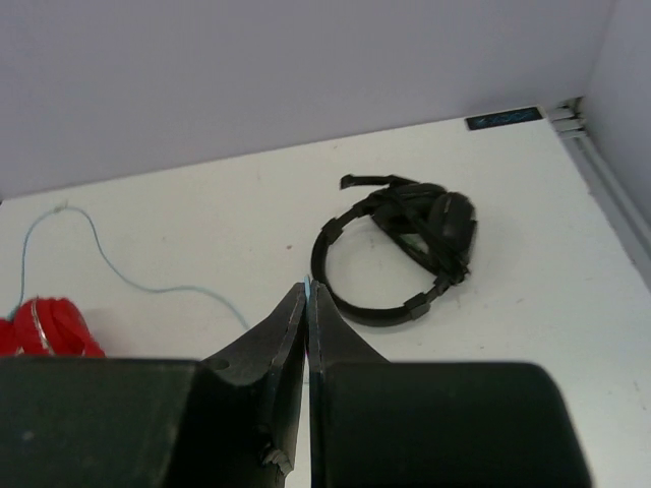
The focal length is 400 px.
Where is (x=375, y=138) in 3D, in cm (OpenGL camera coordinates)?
(8.0, 17.9, -64.2)

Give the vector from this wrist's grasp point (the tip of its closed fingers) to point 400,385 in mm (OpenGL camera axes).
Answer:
(13, 5, 116)

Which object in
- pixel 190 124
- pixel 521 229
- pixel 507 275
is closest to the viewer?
pixel 507 275

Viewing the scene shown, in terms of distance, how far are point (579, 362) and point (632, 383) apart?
0.043m

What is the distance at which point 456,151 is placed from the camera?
0.585 metres

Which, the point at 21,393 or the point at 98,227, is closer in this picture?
the point at 21,393

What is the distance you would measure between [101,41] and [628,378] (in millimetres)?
737

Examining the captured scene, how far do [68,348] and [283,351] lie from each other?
1.461 ft

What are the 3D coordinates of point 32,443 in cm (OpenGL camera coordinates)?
(-2.3, -1.5, -3.0)

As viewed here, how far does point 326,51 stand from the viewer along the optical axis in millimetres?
555

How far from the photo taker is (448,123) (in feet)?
2.056

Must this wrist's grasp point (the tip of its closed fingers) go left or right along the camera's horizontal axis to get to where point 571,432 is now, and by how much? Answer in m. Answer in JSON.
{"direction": "right", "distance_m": 0.026}

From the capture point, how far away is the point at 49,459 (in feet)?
0.097

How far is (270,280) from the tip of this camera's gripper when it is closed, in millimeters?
373

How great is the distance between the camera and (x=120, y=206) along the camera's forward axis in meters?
0.678

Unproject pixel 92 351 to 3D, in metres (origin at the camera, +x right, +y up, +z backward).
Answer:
(-0.253, -0.110, -0.427)

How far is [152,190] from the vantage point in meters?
0.687

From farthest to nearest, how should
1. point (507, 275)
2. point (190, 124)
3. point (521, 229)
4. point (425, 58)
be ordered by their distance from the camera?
point (190, 124) > point (425, 58) > point (521, 229) > point (507, 275)

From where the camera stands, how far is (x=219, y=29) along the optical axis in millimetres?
533

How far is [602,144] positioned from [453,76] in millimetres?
235

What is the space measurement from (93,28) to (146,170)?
0.244 m

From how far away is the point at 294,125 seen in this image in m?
0.649

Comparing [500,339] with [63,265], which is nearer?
[500,339]

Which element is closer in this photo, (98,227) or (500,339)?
(500,339)

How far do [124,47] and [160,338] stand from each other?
404mm

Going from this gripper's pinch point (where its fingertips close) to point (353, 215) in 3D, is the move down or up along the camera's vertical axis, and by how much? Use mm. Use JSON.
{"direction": "up", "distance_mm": 61}

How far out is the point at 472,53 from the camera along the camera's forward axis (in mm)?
556
